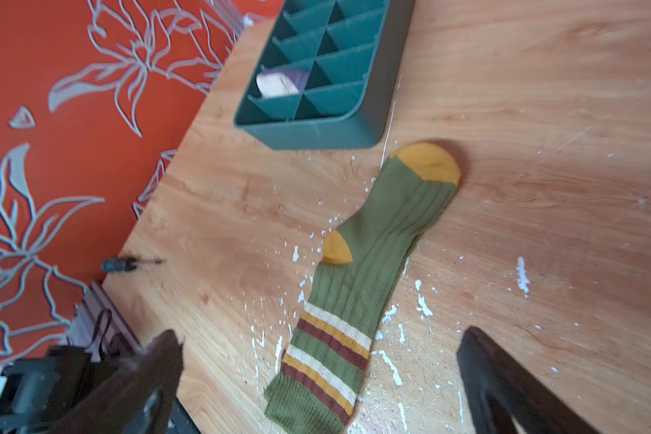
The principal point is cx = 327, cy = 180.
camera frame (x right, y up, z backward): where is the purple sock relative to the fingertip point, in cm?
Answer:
(-6.1, 18.9, -35.7)
